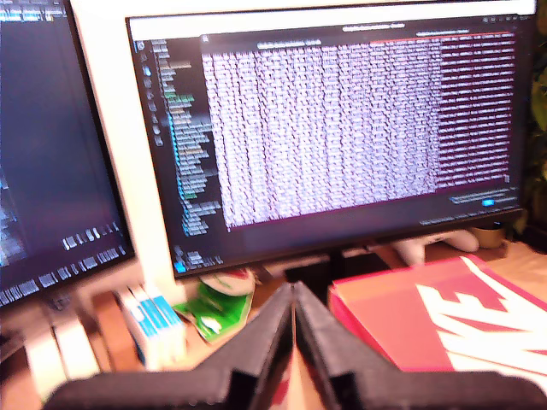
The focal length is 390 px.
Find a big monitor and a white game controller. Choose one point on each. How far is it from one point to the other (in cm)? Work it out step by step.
Big monitor: at (329, 127), depth ~ 51.4 cm
White game controller: at (411, 249), depth ~ 71.5 cm
Offset in the image plane ~ 25.3 cm
Depth offset = 71.5 - 51.4 = 20.1 cm
Straight-line distance = sqrt(offset in the image plane**2 + depth offset**2) = sqrt(25.3**2 + 20.1**2) = 32.3 cm
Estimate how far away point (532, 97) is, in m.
0.586
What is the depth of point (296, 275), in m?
0.704
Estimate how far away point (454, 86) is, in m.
0.542
